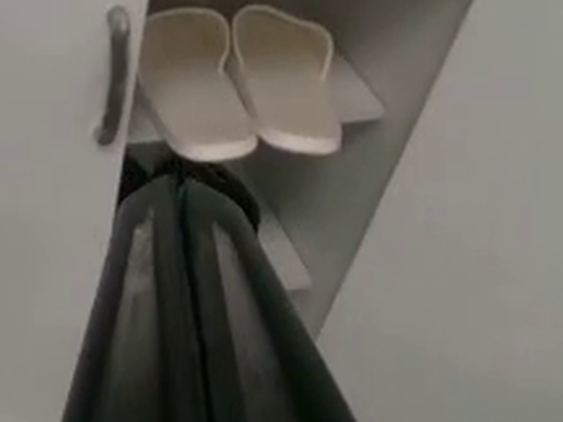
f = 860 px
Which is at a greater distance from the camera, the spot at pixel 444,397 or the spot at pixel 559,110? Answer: The spot at pixel 444,397
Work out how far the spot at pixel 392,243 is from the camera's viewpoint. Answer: ~692 millimeters
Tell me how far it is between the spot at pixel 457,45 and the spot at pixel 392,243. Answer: ~171 millimeters
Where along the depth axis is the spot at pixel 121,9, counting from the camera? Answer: ~433 millimeters
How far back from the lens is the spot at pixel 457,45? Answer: ~586 millimeters
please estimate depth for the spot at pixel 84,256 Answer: ~553 millimeters
